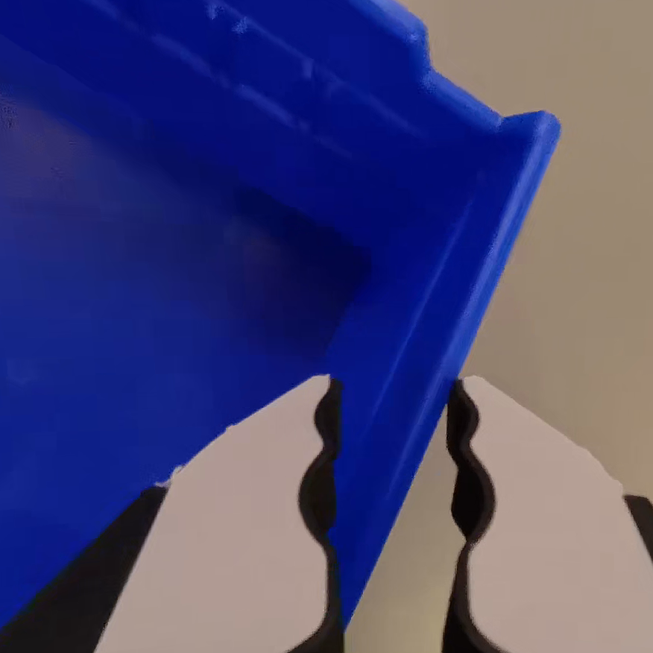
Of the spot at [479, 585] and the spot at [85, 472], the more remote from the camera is the spot at [85, 472].
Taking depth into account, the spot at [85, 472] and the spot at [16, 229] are 3.2 inches apart.
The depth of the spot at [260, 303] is 8.7 inches.
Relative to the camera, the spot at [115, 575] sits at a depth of 3.0 inches.
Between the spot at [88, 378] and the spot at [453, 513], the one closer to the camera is the spot at [453, 513].
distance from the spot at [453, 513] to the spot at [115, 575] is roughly 2.2 inches
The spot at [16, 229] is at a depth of 8.4 inches.
